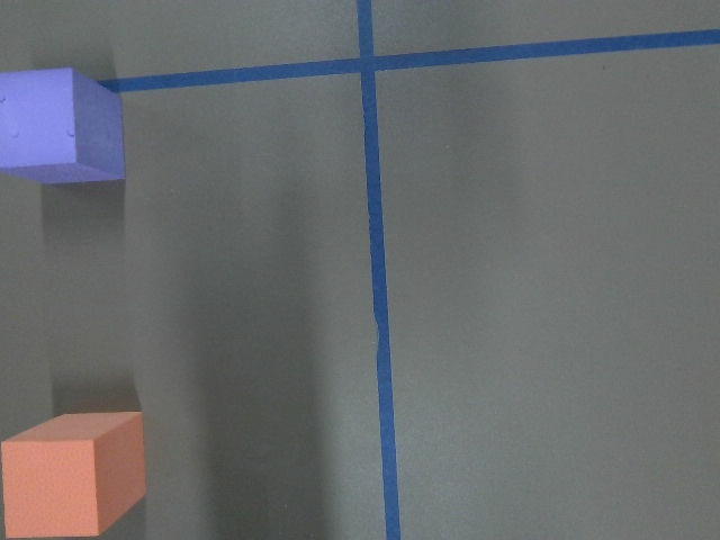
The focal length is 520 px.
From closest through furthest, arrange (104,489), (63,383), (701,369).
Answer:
(104,489), (701,369), (63,383)

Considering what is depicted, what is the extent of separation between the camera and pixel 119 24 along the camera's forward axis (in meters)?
0.38

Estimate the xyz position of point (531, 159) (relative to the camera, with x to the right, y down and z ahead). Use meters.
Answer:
(0.120, -0.076, 0.363)

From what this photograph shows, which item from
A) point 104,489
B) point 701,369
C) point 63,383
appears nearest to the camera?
point 104,489

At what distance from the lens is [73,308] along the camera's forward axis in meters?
0.38

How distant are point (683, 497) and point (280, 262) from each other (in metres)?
0.33

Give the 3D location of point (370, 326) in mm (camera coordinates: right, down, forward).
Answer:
(7, 42, 369)

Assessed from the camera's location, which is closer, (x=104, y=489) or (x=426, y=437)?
(x=104, y=489)

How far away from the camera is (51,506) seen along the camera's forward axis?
31.5cm

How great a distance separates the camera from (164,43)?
0.38 meters

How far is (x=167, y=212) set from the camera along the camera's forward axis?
1.241 feet

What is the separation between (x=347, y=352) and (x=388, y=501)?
0.359 ft

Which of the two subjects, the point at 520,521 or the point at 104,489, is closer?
the point at 104,489

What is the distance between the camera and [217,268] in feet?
1.23

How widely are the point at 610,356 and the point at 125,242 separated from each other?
13.98 inches

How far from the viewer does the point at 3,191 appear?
385 millimetres

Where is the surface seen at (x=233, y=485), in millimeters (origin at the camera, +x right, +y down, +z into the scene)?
(-92, 157, 375)

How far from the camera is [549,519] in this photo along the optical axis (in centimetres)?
36.2

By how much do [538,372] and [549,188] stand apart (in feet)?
0.42

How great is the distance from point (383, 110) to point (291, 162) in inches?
2.94

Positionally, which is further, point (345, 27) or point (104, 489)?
point (345, 27)

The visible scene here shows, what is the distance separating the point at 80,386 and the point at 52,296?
70 millimetres

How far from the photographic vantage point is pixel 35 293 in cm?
38.4
